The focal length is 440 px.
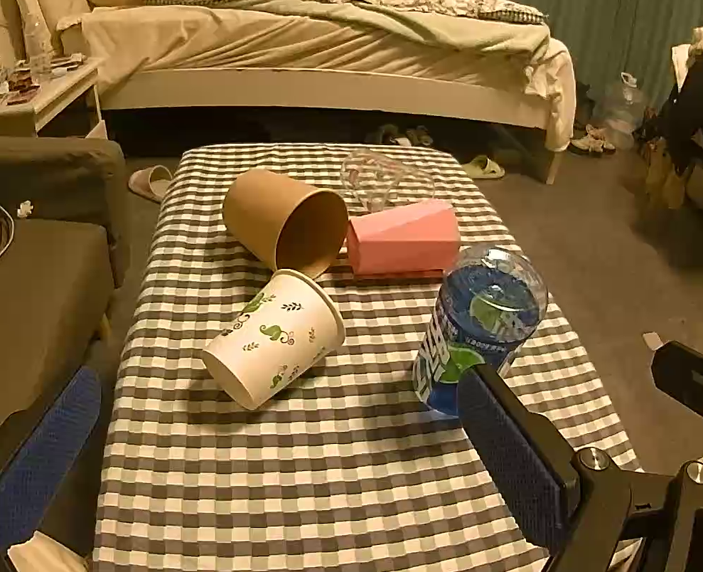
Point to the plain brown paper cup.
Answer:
(287, 221)

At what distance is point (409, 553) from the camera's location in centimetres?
22.8

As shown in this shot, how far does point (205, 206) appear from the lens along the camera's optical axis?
45.5cm

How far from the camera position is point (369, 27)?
4.124 ft

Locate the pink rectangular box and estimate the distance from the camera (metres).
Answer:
(404, 239), 0.378 metres

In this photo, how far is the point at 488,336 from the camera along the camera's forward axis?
0.831 feet

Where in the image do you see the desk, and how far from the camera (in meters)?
(330,502), 0.249 meters

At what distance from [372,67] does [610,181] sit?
4.538 ft

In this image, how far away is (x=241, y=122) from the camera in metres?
1.662

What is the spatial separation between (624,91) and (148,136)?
265.0cm

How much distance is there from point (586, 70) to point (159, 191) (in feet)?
10.892

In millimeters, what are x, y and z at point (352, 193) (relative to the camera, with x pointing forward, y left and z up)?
(507, -2, 108)

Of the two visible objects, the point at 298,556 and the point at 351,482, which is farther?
the point at 351,482

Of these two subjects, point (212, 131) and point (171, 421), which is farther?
point (212, 131)

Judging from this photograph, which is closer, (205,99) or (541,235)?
(205,99)

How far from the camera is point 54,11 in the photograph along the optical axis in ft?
3.394

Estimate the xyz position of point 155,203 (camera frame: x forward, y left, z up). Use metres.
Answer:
(1.288, 0.627, 0.260)

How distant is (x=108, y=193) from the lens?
72.2 centimetres

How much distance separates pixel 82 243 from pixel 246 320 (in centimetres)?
60.1

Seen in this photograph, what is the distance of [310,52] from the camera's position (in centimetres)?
128.2
